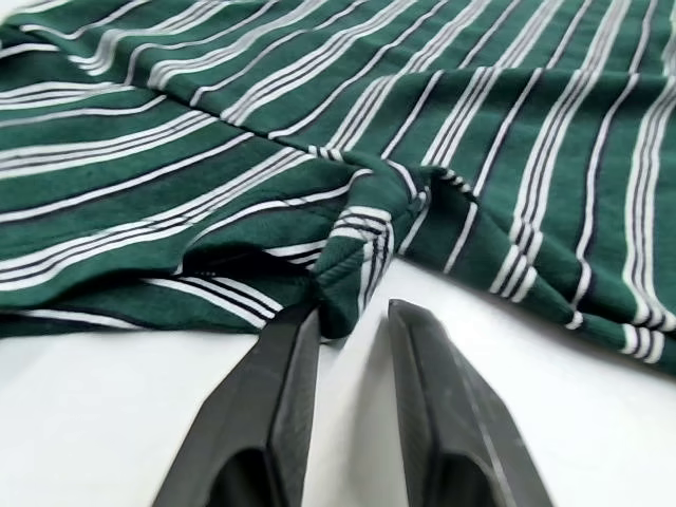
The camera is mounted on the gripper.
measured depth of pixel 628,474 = 8.7 centimetres
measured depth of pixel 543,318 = 10.9 centimetres
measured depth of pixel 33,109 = 14.5 centimetres
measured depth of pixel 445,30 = 18.2 centimetres
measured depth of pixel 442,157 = 15.4 centimetres
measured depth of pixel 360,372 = 10.2 centimetres
